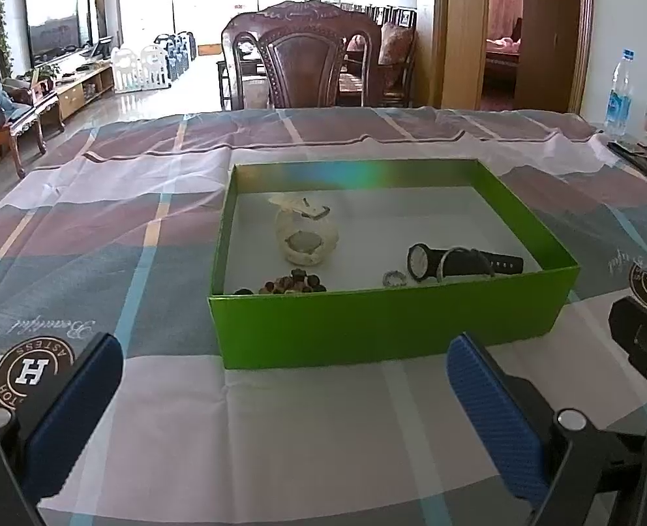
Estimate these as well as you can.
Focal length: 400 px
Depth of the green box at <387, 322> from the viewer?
10.4 inches
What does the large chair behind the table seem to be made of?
Dark wood with leather-like padding
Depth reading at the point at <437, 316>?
10.5 inches
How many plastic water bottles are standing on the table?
One bottle
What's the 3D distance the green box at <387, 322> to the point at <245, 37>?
38.7 inches
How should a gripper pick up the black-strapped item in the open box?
Grip it gently by the strap
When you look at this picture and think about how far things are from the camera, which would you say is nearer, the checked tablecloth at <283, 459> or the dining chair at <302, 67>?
The checked tablecloth
